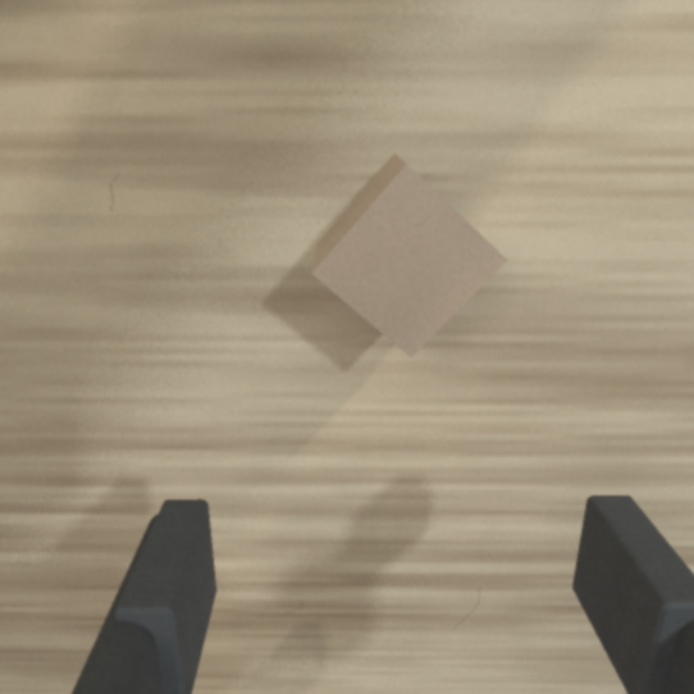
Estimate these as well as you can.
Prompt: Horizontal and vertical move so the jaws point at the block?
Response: Translate 0.1 inches right and 1.6 inches up.

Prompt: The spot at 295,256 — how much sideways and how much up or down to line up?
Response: Jog 0.7 inches left and 1.5 inches up.

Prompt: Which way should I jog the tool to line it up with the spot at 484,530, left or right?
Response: My answer: right.

